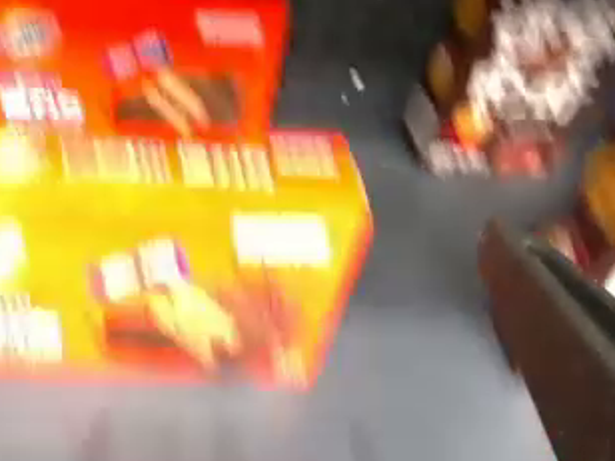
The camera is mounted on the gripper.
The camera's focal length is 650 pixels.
<question>Where along the depth axis is the point at (610, 158), counting from the camera?</question>
<answer>30.2 cm.</answer>
<question>Depth reading at the point at (118, 54)?</question>
<answer>38.6 cm.</answer>
<question>is the point at (116, 358) further away than 20 cm from cam</question>
<answer>Yes.</answer>
<question>how far between the point at (420, 194) and the point at (118, 54)</question>
<answer>21.1 cm.</answer>
<question>Work out how far the point at (420, 194) is from the camera's viewpoint.</question>
<answer>44.4 cm.</answer>
<question>Determine whether the point at (238, 434) is positioned at a distance of less than 50 cm from the camera.</question>
<answer>Yes.</answer>
<question>How far into the scene is the point at (76, 168), counting from the camera?</question>
<answer>23.2 cm.</answer>
<question>Where along the depth axis is the point at (168, 298), counting from the camera?</question>
<answer>27.1 cm.</answer>
